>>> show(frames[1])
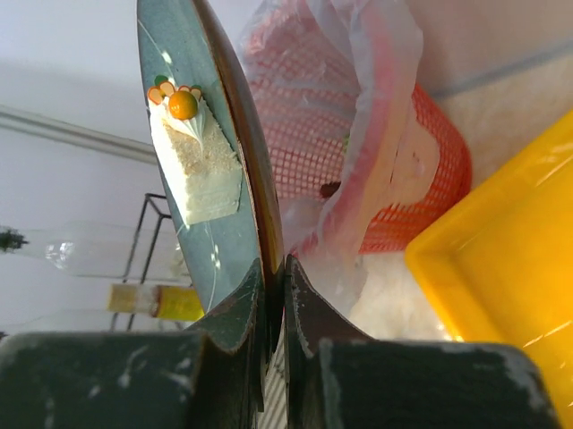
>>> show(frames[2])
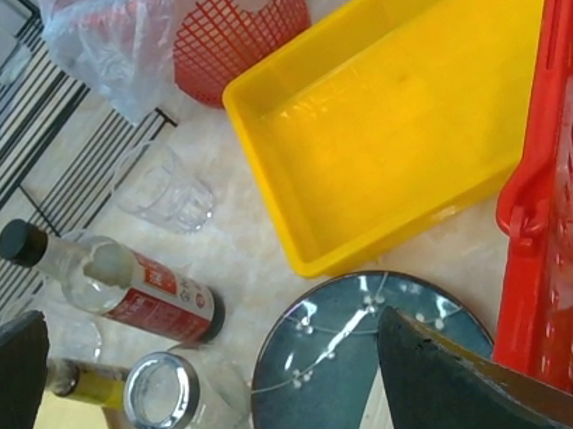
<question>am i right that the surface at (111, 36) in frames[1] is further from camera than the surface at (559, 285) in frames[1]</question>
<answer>yes</answer>
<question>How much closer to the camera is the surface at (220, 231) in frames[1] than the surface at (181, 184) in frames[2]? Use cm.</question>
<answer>41 centimeters</answer>
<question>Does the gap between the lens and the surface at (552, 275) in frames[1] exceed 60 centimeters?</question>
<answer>no</answer>
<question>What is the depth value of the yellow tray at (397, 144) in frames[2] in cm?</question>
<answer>approx. 56 centimeters</answer>
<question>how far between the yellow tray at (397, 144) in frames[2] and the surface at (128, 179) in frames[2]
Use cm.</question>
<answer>approx. 34 centimeters</answer>
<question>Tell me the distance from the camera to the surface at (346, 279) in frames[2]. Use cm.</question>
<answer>approx. 50 centimeters</answer>
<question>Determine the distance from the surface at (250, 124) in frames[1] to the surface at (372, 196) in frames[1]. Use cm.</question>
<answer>approx. 13 centimeters</answer>
